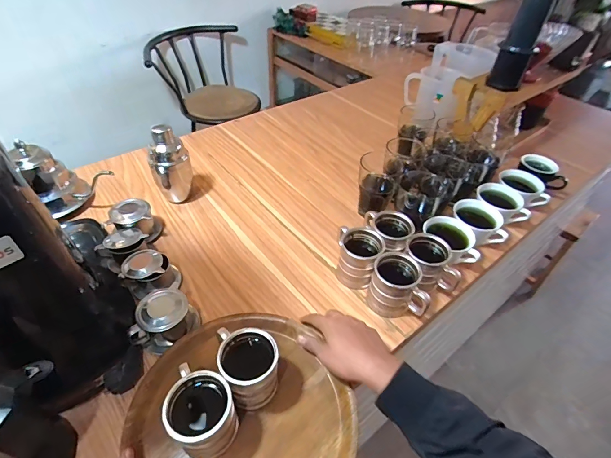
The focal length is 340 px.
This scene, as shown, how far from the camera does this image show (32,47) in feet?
4.549

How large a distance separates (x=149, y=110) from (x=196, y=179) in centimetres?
112.2

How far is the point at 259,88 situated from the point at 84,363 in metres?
1.932

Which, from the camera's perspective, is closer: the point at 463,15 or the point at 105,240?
the point at 105,240

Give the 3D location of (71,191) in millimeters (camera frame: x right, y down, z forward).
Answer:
(-498, -81, 731)

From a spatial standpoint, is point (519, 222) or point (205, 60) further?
point (205, 60)

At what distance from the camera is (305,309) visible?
0.592m

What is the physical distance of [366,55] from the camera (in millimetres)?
1617

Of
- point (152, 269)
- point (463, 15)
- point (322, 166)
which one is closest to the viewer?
point (152, 269)

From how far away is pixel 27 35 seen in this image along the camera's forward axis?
4.489ft

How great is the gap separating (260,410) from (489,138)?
2.864 ft

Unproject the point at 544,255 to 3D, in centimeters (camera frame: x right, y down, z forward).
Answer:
(142.7, 16.0, 205.2)

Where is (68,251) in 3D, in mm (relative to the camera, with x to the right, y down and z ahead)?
(-315, 30, 457)

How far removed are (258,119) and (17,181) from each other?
0.755 m

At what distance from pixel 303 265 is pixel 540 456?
0.429 m

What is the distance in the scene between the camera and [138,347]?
0.522m

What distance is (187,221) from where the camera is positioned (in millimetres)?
737

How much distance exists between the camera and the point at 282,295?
2.009 feet

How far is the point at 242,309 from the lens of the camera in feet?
1.921

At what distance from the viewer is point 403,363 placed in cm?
43.7

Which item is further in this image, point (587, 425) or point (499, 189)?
point (587, 425)

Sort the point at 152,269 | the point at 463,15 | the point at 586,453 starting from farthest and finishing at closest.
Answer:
the point at 463,15 > the point at 586,453 > the point at 152,269

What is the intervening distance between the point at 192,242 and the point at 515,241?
68.4cm
